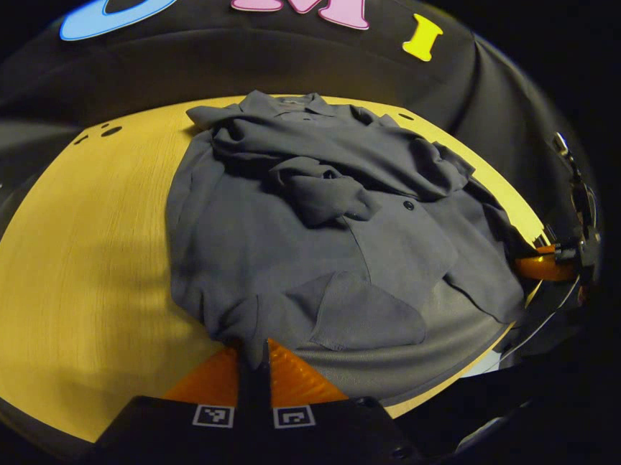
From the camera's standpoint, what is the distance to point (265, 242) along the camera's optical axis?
180mm

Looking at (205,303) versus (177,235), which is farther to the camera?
(177,235)

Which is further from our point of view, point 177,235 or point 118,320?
point 177,235

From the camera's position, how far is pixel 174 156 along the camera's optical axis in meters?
0.264

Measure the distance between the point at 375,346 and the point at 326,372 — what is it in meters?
0.040

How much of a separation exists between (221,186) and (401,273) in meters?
0.198

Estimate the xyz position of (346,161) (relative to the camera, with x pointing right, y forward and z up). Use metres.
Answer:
(0.042, 0.238, 0.087)

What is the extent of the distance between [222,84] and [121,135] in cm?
30.1

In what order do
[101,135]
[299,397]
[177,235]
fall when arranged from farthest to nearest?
[101,135], [177,235], [299,397]

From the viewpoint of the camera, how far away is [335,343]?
0.446 feet

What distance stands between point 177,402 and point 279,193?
0.678ft

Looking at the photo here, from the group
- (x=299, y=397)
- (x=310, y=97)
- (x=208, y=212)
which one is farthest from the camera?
(x=310, y=97)

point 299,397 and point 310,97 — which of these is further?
point 310,97

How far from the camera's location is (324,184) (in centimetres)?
19.9

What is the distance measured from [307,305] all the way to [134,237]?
16.7 centimetres

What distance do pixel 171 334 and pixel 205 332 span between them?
0.024 metres

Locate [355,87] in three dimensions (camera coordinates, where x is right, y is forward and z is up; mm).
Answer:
(177, 589, 516)

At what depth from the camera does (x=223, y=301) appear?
14.0cm

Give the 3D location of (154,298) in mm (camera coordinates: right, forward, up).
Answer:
(-111, 132, -55)

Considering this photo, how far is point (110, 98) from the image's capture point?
31.5cm

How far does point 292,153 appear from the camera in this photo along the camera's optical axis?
22.4 centimetres

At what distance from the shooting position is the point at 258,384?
0.267 ft

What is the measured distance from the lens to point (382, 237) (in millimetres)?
208
